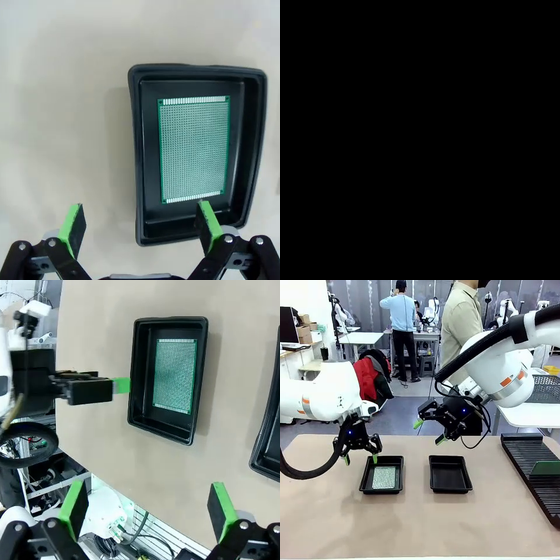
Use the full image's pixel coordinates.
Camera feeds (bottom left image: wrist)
### how far apart the green BCB @ column 175, row 375 and point column 136, row 537
Report lengths in mm. A rough figure will do. Number only.
621

### In three-dimensional space, how far apart are point column 162, row 291 and point column 209, row 358 (mm)? A rough figure will do. Number only.
149

### Tell me the distance from the camera to point column 226, row 503. Report lengths in mm. A rough figure will do. Number only.
108

### Can you see whether the green BCB @ column 175, row 375 or point column 136, row 537 is farther from the camera?
point column 136, row 537

### How far back from the lens is point column 209, row 358 (mm)? A rough figure will do. Number only.
321

### is point column 9, row 377 further away than 100 mm from cam
yes

